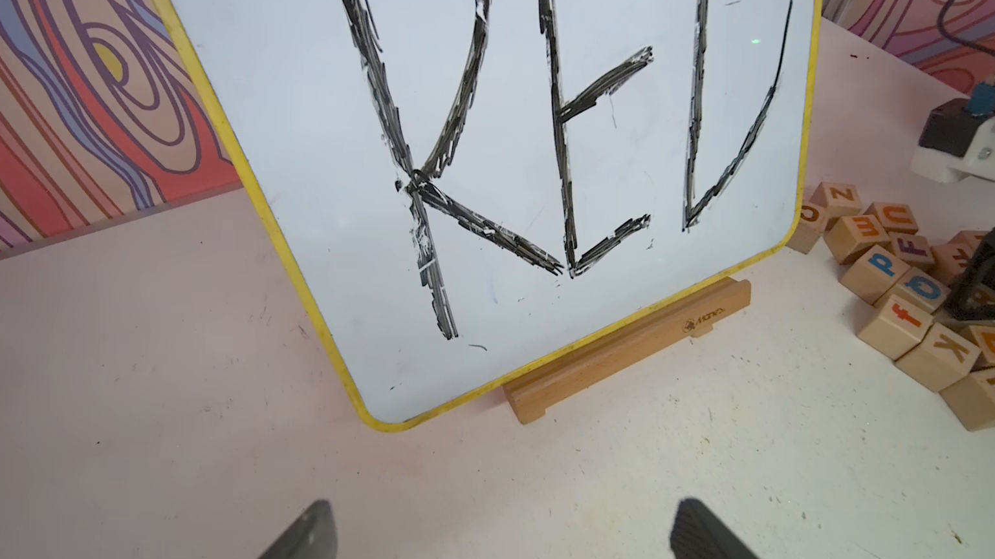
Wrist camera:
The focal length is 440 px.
If only the left half of the picture were blacked out, would the wooden stand at (x=685, y=320) be mostly blacked out too?
no
Would the centre of the photo get closer to the light-wood letter block at (x=858, y=231) if the light-wood letter block at (x=858, y=231) were nudged slightly leftward?
yes
